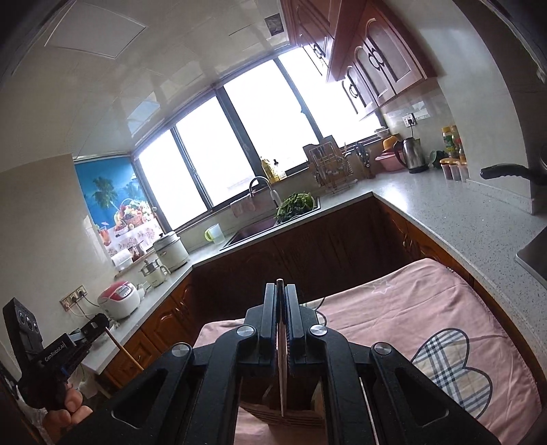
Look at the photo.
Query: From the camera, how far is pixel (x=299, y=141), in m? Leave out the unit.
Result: 1.832
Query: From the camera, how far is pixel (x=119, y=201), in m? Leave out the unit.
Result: 1.742
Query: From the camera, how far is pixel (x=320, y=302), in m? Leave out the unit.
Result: 0.574
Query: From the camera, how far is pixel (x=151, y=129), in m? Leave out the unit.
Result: 1.890
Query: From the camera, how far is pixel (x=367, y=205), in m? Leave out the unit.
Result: 1.197
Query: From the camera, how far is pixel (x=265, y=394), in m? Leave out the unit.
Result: 0.224
